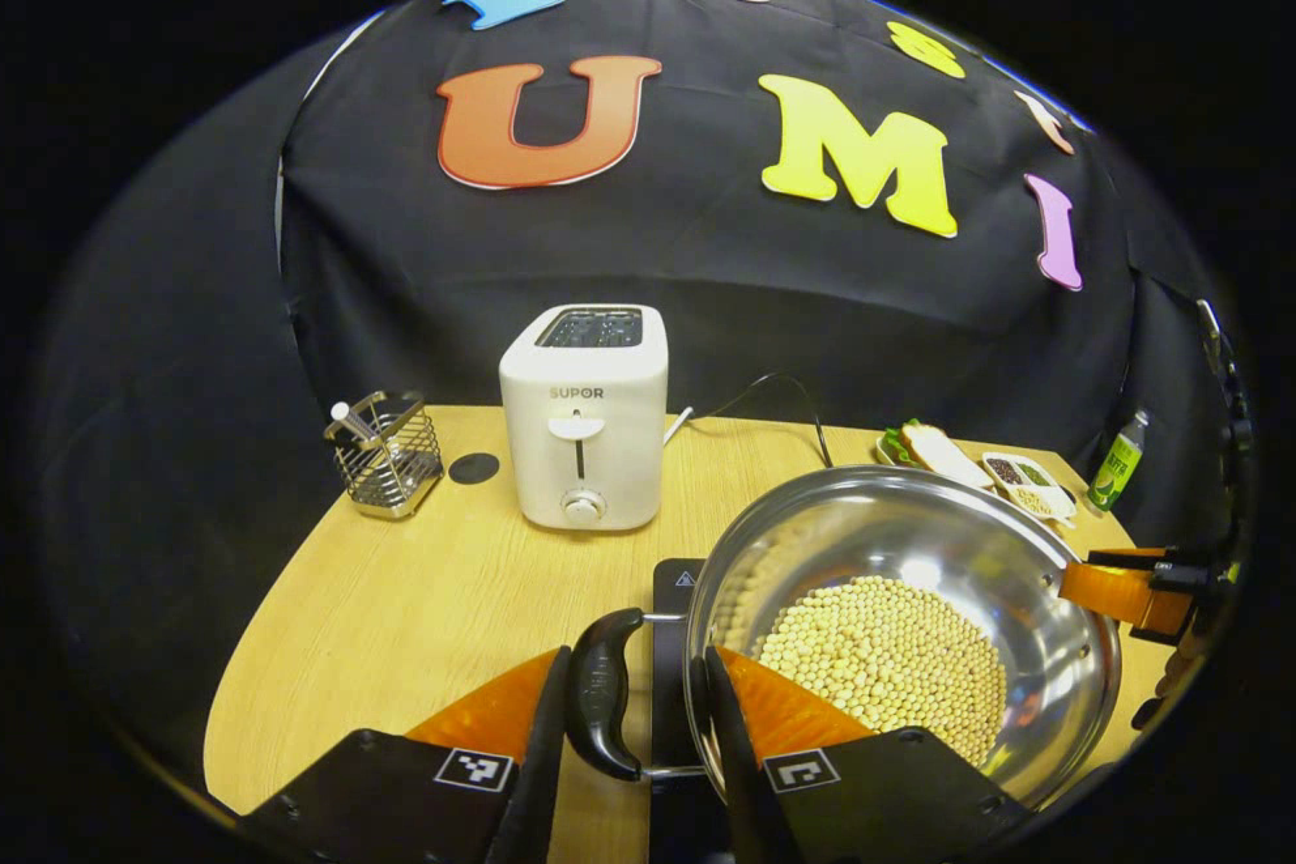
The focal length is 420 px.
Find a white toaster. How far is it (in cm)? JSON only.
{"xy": [585, 361], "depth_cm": 27.8}
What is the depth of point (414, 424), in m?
0.36
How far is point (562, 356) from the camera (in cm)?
28.3
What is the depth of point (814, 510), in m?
0.22
